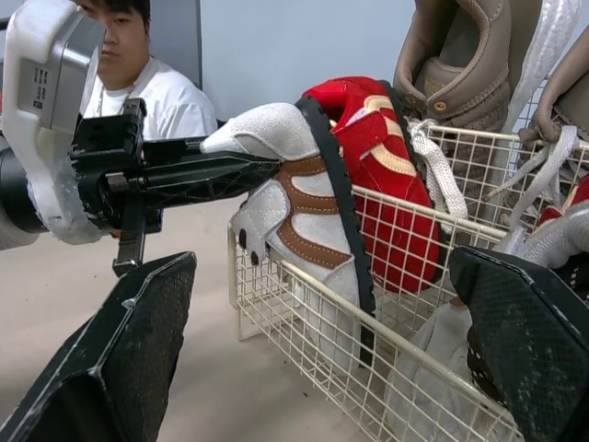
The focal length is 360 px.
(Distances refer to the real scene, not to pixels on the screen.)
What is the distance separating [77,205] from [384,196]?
17.2 cm

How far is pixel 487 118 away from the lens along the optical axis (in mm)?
248

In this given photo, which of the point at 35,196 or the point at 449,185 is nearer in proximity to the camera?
the point at 35,196

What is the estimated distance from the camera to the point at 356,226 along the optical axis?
0.214 m

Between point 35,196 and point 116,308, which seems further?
point 35,196

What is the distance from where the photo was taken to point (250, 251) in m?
0.238

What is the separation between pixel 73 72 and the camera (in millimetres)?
129

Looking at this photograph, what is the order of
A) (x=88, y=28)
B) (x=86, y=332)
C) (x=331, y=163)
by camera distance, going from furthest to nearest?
(x=331, y=163) > (x=88, y=28) > (x=86, y=332)

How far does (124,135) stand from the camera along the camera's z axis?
0.170m

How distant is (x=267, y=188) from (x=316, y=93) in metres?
0.090

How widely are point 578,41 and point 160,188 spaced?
236 millimetres

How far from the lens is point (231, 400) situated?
25.2 centimetres

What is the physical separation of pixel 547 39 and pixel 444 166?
0.100 metres

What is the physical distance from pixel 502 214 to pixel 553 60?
0.345 ft

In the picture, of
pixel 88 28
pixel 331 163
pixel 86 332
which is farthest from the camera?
pixel 331 163

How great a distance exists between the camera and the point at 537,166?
205 millimetres

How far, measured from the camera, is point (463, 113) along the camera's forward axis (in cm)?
25.3

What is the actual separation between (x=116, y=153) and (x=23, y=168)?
3.8 cm

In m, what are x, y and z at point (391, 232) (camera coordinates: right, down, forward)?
(0.064, 0.005, 0.235)

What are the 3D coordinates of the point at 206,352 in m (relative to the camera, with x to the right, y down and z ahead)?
(-0.071, 0.105, 0.293)

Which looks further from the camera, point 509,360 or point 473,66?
point 473,66

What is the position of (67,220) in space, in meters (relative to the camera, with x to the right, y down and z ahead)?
(-0.105, -0.002, 0.165)

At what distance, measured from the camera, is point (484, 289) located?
8.6cm
